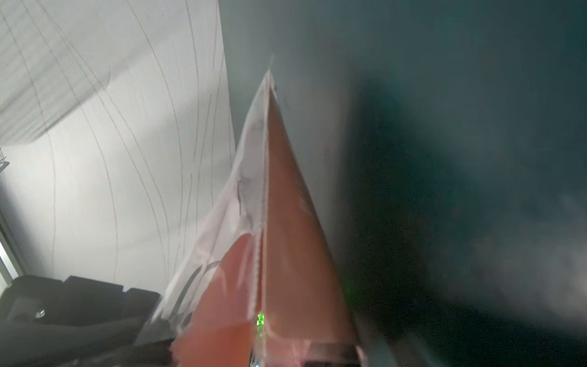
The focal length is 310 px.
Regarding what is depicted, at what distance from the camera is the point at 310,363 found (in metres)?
0.078

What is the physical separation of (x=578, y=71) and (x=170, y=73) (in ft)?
1.947

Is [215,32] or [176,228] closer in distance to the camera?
[215,32]

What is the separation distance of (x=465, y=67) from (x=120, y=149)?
2.097ft

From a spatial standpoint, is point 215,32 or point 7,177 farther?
point 7,177

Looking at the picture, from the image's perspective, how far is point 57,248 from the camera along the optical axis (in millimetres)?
650

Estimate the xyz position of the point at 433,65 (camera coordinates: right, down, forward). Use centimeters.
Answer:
(2.8, -2.2, 5.8)

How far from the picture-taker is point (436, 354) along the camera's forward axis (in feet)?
0.238

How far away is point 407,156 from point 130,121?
0.598 m

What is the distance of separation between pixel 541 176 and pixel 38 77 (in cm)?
65.3

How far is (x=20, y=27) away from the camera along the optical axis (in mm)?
473

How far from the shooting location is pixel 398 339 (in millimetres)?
89

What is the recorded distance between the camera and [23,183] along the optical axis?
0.581 metres

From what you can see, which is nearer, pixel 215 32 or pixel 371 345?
pixel 371 345

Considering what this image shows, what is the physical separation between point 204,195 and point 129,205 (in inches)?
5.56

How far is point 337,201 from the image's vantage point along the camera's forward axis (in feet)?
0.392

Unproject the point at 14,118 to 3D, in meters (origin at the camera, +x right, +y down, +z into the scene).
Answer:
(-0.442, -0.098, 0.528)

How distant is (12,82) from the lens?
50.4 cm

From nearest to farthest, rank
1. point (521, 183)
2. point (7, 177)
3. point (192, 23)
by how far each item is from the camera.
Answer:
1. point (521, 183)
2. point (192, 23)
3. point (7, 177)

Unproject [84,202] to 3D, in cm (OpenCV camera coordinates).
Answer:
(-39.2, 3.2, 62.0)

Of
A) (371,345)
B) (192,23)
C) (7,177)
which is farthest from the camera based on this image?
(7,177)

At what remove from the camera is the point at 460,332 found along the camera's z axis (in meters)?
0.063
